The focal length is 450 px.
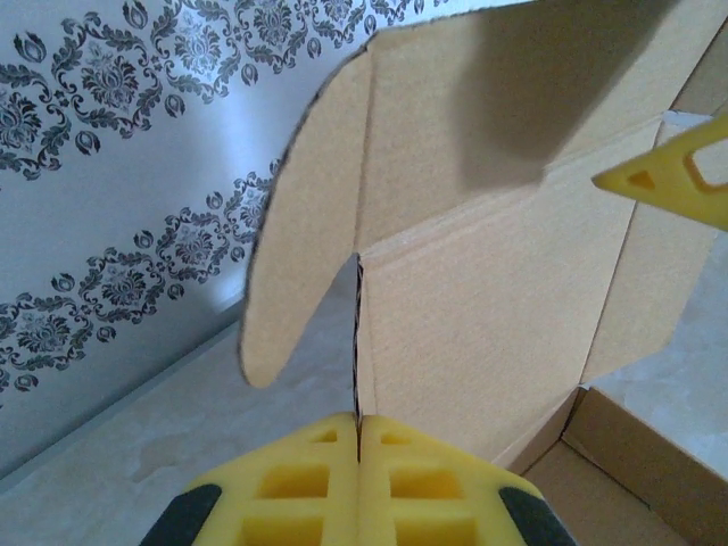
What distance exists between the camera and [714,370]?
0.987ft

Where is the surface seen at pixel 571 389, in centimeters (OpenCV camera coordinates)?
(11.6, 6.1, 24.0)

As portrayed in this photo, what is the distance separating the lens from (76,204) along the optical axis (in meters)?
0.28

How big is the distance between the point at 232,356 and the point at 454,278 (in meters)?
0.27

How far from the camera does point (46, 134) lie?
25.7 cm

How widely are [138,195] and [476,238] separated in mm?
262

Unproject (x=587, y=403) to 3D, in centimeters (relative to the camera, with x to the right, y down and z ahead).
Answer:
(13.2, 7.2, 25.3)

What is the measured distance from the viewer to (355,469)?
0.227 ft

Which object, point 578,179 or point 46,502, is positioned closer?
point 578,179

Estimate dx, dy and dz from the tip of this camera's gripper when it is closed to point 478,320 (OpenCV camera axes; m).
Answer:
(0.040, -0.020, 0.055)

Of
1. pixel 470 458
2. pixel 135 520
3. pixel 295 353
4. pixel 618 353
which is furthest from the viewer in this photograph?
pixel 295 353

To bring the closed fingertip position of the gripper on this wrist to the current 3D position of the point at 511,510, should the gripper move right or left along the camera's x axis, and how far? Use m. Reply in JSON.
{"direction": "right", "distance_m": 0.020}

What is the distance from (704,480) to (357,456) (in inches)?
9.16

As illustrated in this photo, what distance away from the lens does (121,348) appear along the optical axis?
0.35 metres

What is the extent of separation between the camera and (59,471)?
1.020 feet

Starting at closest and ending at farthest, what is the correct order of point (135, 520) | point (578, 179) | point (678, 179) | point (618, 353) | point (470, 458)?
point (470, 458) < point (678, 179) < point (578, 179) < point (618, 353) < point (135, 520)

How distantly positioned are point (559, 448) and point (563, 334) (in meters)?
0.11

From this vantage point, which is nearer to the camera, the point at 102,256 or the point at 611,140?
the point at 611,140

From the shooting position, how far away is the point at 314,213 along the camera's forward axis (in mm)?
86

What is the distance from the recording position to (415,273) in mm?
119

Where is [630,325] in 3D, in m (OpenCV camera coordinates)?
(0.136, 0.024, 0.220)

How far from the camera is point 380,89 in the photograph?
0.08 metres

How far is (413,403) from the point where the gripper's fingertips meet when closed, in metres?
0.06

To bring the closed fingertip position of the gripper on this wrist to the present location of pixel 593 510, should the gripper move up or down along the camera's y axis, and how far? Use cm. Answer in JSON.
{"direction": "down", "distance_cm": 9.5}

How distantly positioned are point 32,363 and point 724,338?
1.616ft

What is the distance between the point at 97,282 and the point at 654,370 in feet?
1.30

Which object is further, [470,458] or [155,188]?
[155,188]
